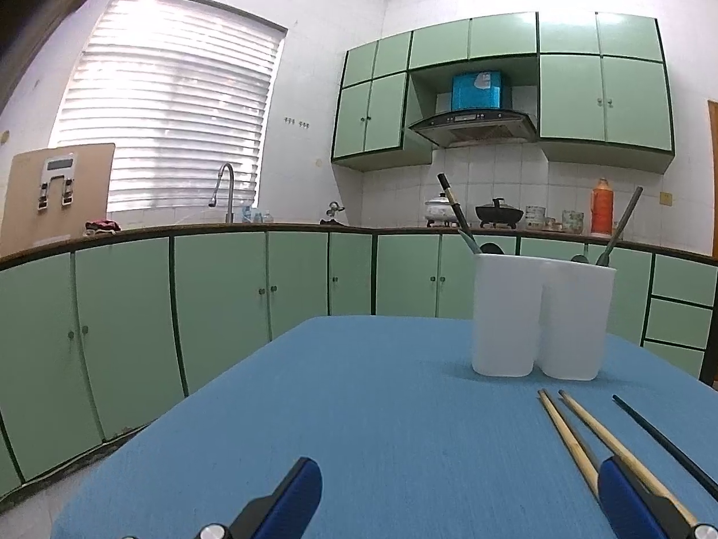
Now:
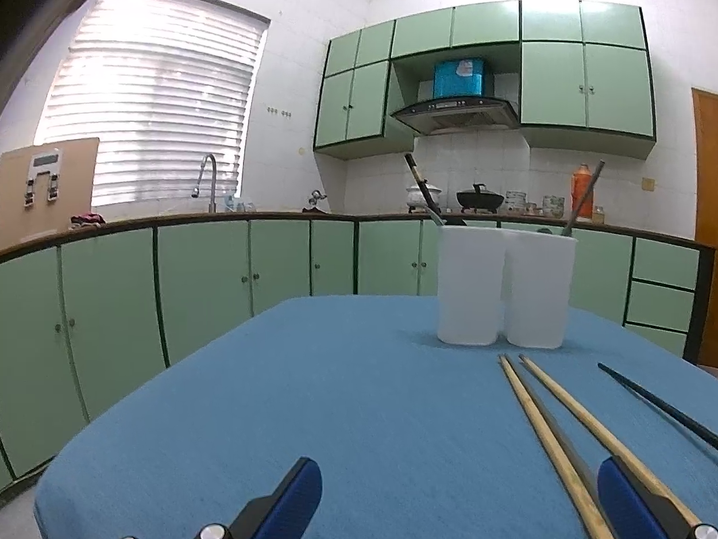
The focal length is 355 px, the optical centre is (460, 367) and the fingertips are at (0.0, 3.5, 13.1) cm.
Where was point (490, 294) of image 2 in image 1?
[527, 324]
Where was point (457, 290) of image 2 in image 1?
[493, 320]
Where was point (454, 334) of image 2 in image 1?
[489, 365]
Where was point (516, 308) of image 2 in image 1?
[553, 339]
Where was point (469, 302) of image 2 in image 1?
[506, 334]
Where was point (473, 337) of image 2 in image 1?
[508, 368]
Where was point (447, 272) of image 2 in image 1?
[483, 301]
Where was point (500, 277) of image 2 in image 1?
[537, 308]
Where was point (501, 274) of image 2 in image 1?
[539, 305]
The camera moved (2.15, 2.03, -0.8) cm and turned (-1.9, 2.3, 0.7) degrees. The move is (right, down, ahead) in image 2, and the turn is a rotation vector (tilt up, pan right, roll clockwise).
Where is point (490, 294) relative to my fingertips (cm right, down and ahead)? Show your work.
Same point in image 1: (527, 324)
Lens distortion: small
With the camera's turn undone = (527, 324) rotated by (1.9, -2.3, -0.7) degrees = (512, 312)
Disparity in x = 512 − 490 = 22 px
Pixels from centre = 512 − 460 = 52 px
Depth = (focal length × move right − pixels from centre × move ahead) ÷ disparity = (355 × 2.15 − 52 × (-0.8)) ÷ 22 = (763.25 − (-41.6)) ÷ 22 = 804.85 ÷ 22 = 36.6 cm
Right of the camera ≈ 3.2 cm
Down from the camera ≈ -7.7 cm
From the fingertips = (right, down, depth) − fingertips = (3.2, -7.7, 36.6) − (0.0, 3.5, 13.1) = (3.2, -11.2, 23.5) cm
Is that point where the fingertips would close? no
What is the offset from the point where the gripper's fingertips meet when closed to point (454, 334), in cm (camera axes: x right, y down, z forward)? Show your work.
Same point in image 1: (489, 365)
Lens distortion: small
With the camera's turn undone = (489, 365) rotated by (1.9, -2.3, -0.7) degrees = (475, 353)
Disparity in x = 475 − 454 = 21 px
Pixels from centre = 475 − 460 = 15 px
Depth = (focal length × move right − pixels from centre × move ahead) ÷ disparity = (355 × 2.15 − 15 × (-0.8)) ÷ 21 = (763.25 − (-12)) ÷ 21 = 775.25 ÷ 21 = 36.9 cm
Right of the camera = (x − centre x) × depth ÷ focal length = (454 − 460) × 36.9 ÷ 355 = -0.6 cm
Down from the camera = (y − centre y) × depth ÷ focal length = (334 − 367) × 36.9 ÷ 355 = -3.4 cm
From the fingertips = (right, down, depth) − fingertips = (-0.6, -3.4, 36.9) − (0.0, 3.5, 13.1) = (-0.6, -6.9, 23.8) cm
Is that point where the fingertips would close? no
